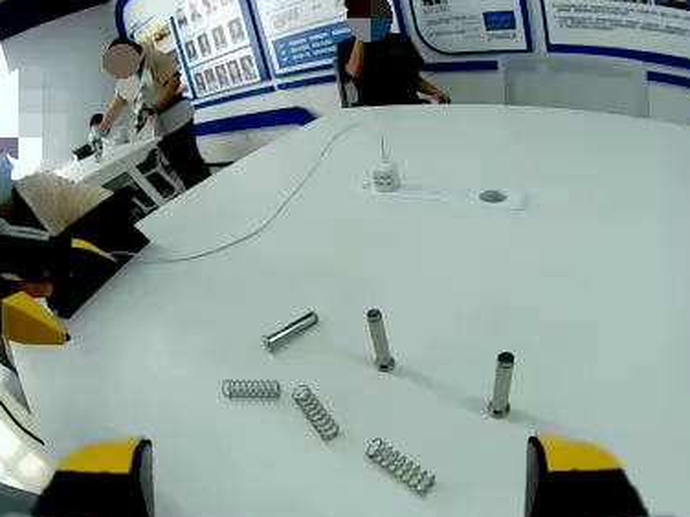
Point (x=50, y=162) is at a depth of 333.1 centimeters.
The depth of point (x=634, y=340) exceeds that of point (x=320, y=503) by 4.0 centimeters.
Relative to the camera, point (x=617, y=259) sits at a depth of 34.3 centimeters.
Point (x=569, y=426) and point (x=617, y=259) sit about 22.0 centimeters from each other.
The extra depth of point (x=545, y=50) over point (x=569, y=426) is 140.7 centimeters.
